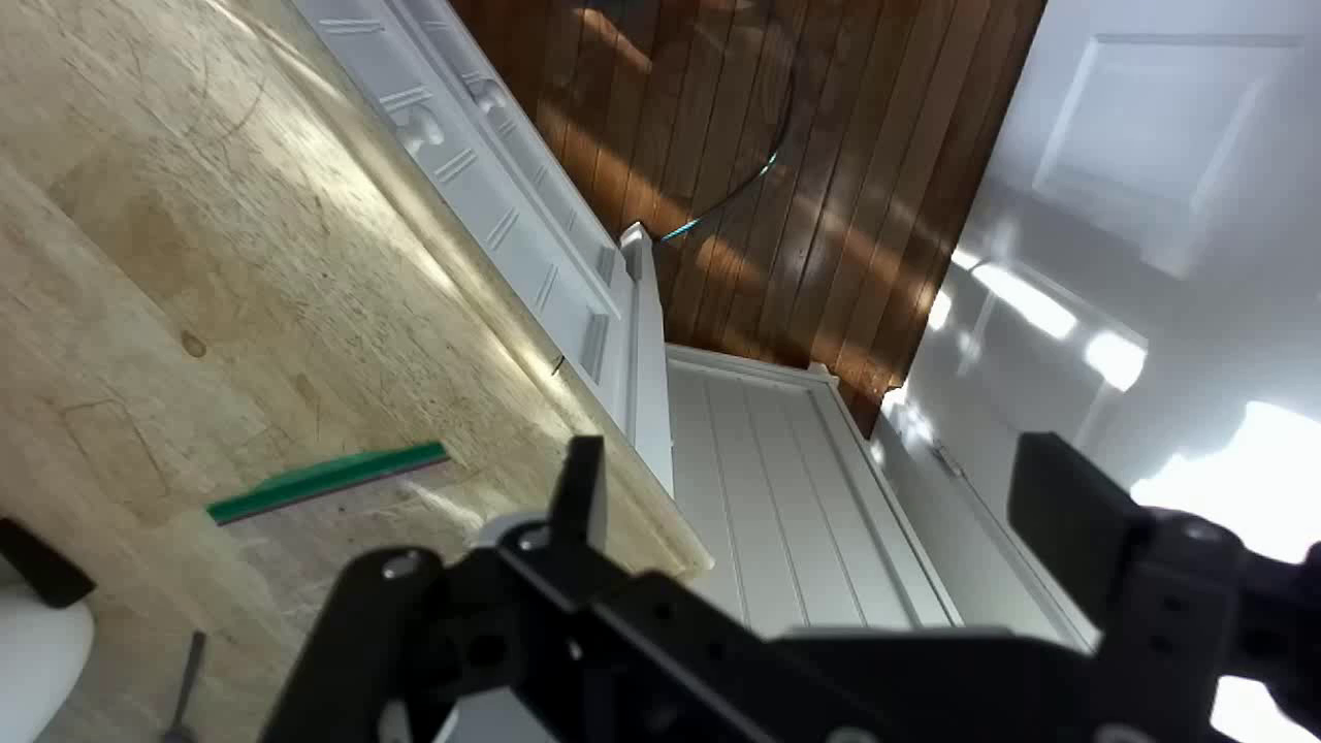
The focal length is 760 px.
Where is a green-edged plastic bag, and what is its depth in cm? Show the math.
Position in the image: (329, 482)
Endpoints: (206, 512), (443, 444)
Size in the image = √((443 - 206)² + (512 - 444)²) = 247 px
Physical size ≈ 16.9 cm
Distance from the camera = focal length × physical size / size in the image = 760 × 16.9 / 247 = 52.0 cm
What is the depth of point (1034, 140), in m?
1.222
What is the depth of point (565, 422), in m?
0.484
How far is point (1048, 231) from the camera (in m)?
1.120
